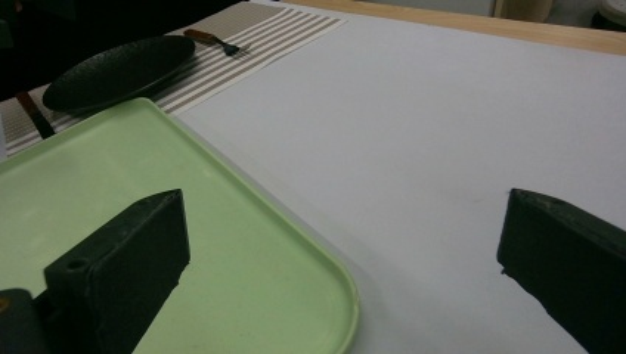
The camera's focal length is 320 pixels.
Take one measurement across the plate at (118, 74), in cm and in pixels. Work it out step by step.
Physical size ≈ 20.3 cm
Opposite edges: (43, 101), (193, 48)
Apparent size = √((193 - 43)² + (101 - 48)²) = 159 px
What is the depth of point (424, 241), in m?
0.190
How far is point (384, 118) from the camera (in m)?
0.283
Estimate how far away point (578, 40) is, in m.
0.315
